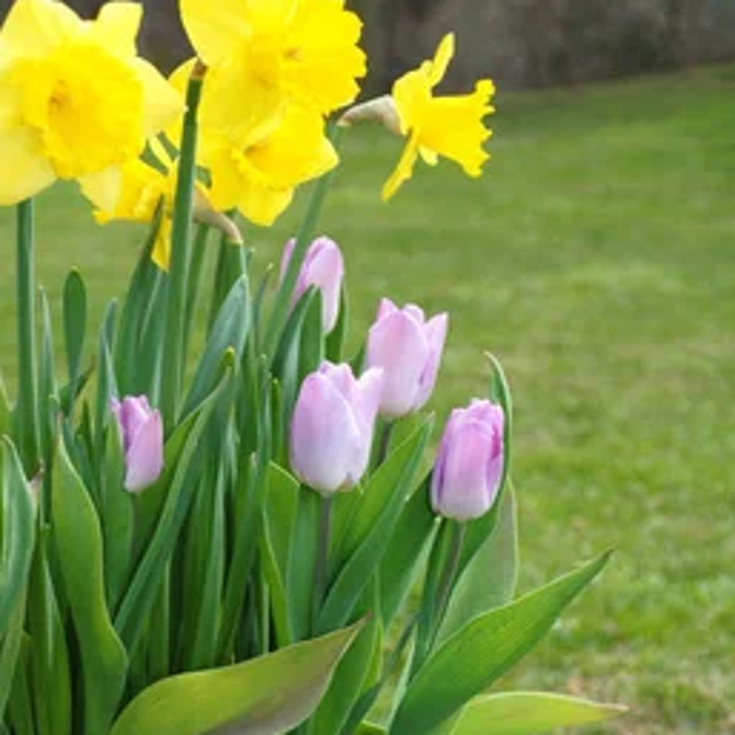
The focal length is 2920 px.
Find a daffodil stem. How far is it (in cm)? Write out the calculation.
Pixel: (181, 258)
Endpoints: (170, 427), (195, 70)
Size in the image = √((195 - 170)² + (427 - 70)²) = 358 px
Physical size ≈ 18.5 cm
Depth = focal length × physical size / size in the image = 2920 × 18.5 / 358 = 150.9 cm
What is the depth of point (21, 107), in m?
1.402
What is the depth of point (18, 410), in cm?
152.3
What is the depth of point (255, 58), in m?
1.407
